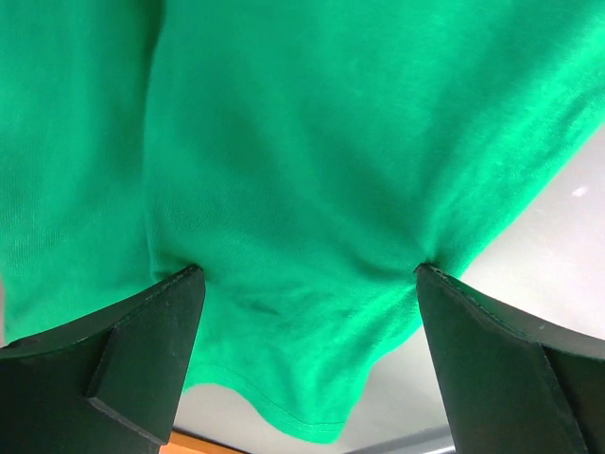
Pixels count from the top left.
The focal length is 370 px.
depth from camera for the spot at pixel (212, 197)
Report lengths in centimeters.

around 12.0 cm

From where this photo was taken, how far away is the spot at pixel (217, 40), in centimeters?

around 9.0 cm

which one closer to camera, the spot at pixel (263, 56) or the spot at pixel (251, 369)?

the spot at pixel (263, 56)

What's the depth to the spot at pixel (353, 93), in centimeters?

around 10.1 cm

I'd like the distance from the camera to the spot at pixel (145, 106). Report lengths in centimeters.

around 10.5 cm

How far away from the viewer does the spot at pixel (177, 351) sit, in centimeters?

around 12.0 cm

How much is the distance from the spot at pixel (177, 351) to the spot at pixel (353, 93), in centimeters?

around 9.7 cm

